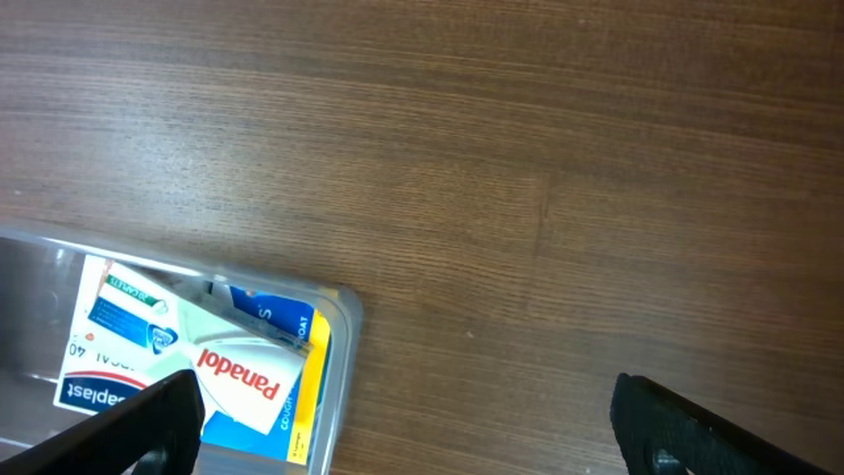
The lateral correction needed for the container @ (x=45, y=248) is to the left.
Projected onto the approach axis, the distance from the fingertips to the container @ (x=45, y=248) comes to 20.4 cm.
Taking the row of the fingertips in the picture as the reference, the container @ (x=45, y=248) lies above it.
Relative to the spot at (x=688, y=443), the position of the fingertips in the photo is higher.
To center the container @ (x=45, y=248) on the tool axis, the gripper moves 27.4 cm left and 6.6 cm down.
